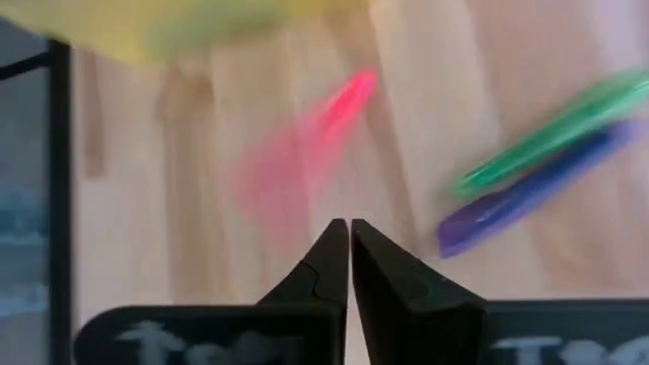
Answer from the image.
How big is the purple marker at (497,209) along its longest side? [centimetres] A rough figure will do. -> 9 centimetres.
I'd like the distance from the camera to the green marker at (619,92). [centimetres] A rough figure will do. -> 13 centimetres.
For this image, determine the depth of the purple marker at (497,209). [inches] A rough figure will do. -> 5 inches.
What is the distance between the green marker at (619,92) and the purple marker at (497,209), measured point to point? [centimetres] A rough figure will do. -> 7 centimetres.
